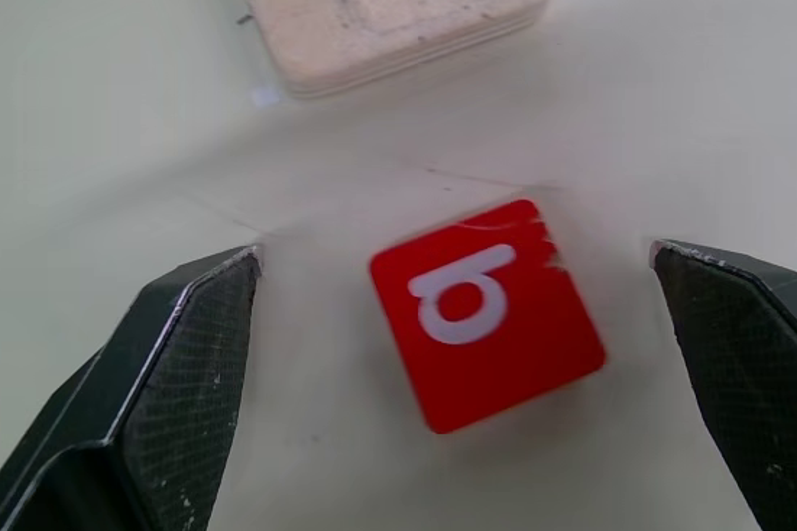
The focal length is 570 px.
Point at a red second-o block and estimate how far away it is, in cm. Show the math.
Location: (493, 330)
Edges: (450, 226), (521, 401)
Span in pixels = √((521 - 450)² + (401 - 226)²) = 189 px
True span ≈ 3.1 cm
Depth = focal length · true span / span in pixels = 570 · 3.1 / 189 = 9.3 cm
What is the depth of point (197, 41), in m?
0.114
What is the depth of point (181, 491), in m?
0.066
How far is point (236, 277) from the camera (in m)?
0.086
